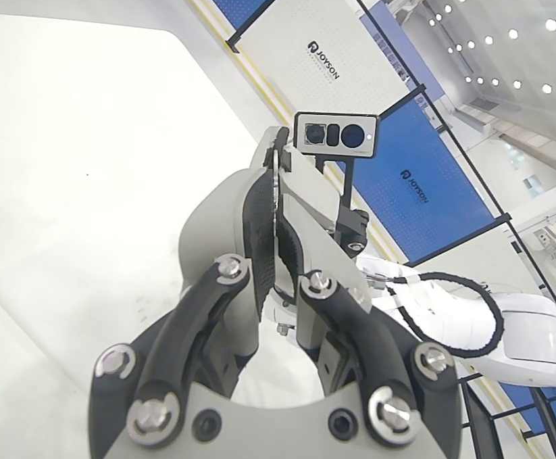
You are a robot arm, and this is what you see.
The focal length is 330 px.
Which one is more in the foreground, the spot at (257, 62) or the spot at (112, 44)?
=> spot at (112, 44)
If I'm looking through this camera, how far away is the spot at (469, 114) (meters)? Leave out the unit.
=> 5.80
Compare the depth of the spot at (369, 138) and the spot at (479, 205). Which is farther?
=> spot at (479, 205)
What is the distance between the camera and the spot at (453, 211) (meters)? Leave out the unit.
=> 3.15
